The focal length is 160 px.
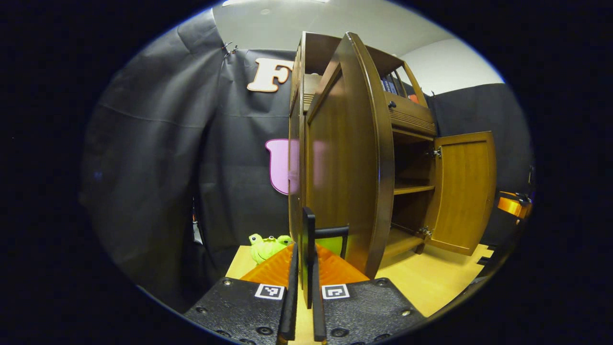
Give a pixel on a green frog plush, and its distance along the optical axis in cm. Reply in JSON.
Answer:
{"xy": [268, 246], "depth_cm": 13.6}

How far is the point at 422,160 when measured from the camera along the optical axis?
19.5cm

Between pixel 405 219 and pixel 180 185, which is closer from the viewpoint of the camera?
pixel 180 185

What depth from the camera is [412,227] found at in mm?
201

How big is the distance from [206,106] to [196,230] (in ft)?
0.663

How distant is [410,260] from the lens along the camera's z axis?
0.168m

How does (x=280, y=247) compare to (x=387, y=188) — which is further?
(x=280, y=247)

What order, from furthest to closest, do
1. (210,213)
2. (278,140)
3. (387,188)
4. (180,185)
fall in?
(278,140) → (210,213) → (180,185) → (387,188)

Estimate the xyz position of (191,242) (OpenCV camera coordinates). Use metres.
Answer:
(-0.157, 0.105, 0.147)

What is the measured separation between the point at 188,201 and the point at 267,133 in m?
0.173

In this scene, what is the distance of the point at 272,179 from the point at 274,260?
17.1 cm

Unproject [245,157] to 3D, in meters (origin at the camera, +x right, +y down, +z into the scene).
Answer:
(-0.097, -0.032, 0.231)

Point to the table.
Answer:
[431, 278]

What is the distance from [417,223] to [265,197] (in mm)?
259

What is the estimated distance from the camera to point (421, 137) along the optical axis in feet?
0.510

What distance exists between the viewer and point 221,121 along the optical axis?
0.692 feet

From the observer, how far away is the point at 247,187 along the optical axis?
9.08 inches

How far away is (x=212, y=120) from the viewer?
192 mm

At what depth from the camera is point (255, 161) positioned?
0.776 ft
